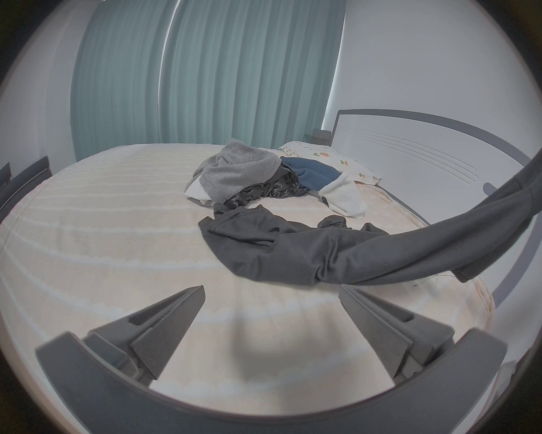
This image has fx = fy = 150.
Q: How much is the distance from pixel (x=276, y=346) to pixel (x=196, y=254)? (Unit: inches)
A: 6.5 in
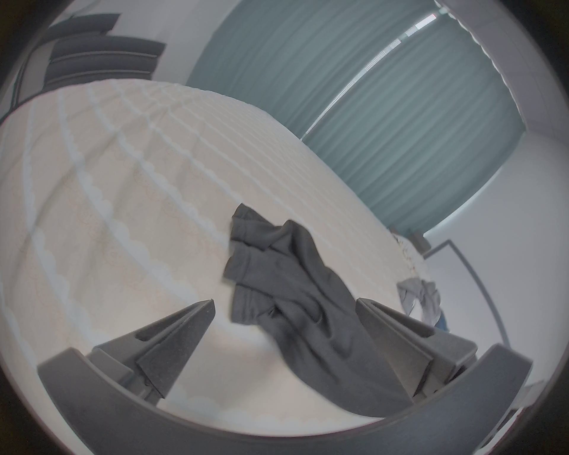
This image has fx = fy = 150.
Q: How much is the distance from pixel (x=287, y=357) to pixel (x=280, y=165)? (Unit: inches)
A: 17.1 in
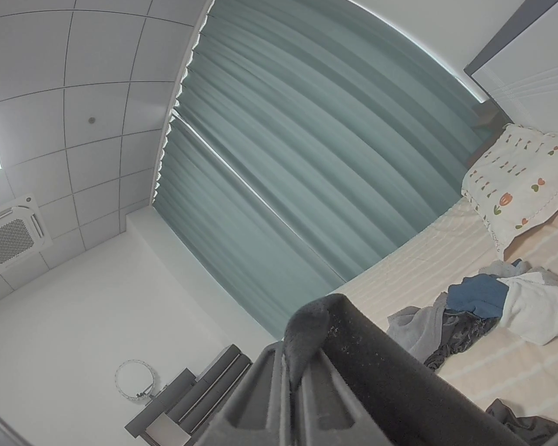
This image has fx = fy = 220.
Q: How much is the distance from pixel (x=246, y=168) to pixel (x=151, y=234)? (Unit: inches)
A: 77.3 in
